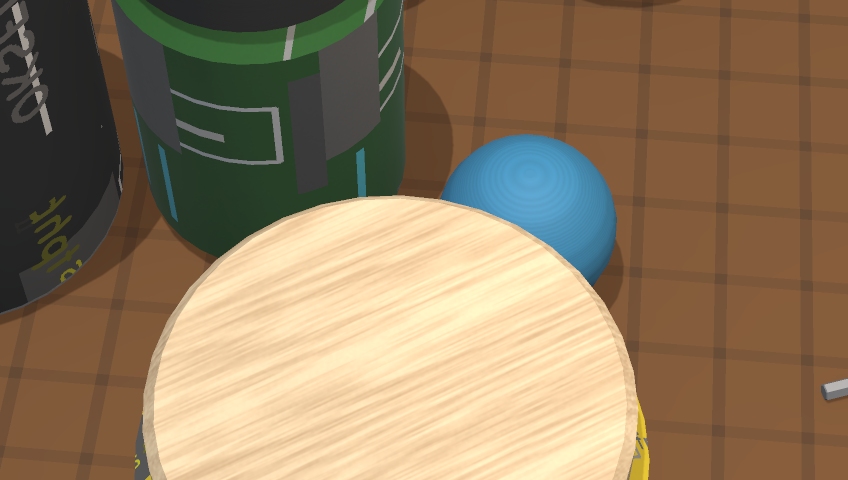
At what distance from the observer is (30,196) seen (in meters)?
0.424

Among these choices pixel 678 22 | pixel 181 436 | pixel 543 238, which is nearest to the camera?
pixel 181 436

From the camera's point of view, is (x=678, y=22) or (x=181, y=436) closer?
(x=181, y=436)

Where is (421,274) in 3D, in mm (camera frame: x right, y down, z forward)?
(0, 6, 338)

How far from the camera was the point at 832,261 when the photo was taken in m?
0.464

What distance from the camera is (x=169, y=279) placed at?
46.2 centimetres

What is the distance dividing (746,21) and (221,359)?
219 mm

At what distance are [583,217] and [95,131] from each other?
0.351ft

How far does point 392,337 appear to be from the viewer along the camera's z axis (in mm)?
331

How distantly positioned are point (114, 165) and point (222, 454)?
152 mm

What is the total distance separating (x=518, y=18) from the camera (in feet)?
1.647

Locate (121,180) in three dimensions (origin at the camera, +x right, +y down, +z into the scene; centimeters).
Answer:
(-7.0, -1.4, 46.8)

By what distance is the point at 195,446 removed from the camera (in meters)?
0.320

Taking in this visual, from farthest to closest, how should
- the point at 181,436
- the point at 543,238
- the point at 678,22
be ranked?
the point at 678,22
the point at 543,238
the point at 181,436

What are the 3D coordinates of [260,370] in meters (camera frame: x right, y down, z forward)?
(-0.027, 0.021, 0.328)

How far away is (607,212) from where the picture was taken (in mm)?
436

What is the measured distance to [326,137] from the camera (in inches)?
16.51

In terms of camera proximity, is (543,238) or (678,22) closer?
(543,238)

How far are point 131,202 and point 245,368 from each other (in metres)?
0.153

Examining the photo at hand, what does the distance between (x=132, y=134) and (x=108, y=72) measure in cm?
2.0

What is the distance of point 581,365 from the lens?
0.328 m

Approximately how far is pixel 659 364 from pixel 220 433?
0.154 metres

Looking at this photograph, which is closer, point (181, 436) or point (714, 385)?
point (181, 436)
